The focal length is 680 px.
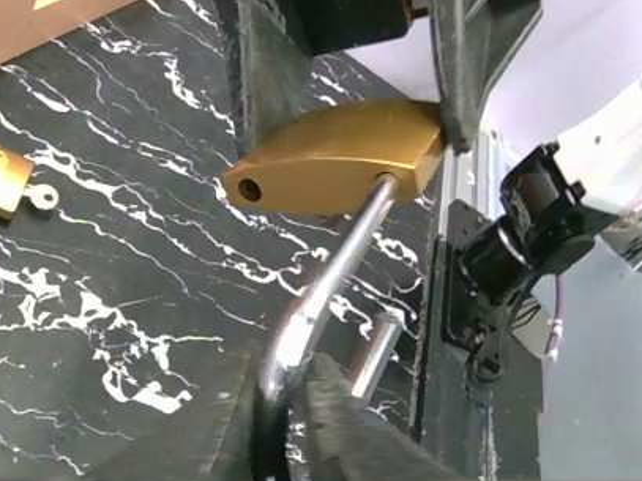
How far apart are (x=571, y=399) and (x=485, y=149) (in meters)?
0.34

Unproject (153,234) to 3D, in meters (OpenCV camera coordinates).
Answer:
(-0.117, -0.004, 0.474)

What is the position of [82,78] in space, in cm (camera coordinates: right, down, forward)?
(-18.5, -12.6, 52.8)

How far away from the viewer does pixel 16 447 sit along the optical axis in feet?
1.09

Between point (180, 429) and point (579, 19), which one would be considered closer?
point (180, 429)

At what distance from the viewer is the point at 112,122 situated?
518 mm

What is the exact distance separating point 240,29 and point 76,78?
1.178 ft

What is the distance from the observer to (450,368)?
0.57 meters

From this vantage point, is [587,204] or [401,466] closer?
[401,466]

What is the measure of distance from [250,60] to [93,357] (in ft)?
0.80

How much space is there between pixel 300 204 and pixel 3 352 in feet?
0.82

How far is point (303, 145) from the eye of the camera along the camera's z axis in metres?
0.19

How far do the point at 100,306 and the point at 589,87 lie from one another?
0.66m

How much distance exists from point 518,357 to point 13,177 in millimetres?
455

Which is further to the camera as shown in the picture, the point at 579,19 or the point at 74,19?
the point at 579,19

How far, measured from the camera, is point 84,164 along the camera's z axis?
47.6cm

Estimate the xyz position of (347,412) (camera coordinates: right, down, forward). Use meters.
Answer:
(0.004, 0.027, 0.105)

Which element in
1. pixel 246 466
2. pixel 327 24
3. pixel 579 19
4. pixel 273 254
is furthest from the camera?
pixel 579 19

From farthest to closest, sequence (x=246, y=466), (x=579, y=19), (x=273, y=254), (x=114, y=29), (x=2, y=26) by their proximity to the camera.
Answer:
(x=579, y=19) → (x=114, y=29) → (x=273, y=254) → (x=2, y=26) → (x=246, y=466)

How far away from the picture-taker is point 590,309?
2.521 feet

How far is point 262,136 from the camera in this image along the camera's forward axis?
0.689 feet

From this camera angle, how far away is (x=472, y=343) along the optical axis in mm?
594

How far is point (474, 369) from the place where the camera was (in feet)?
1.90
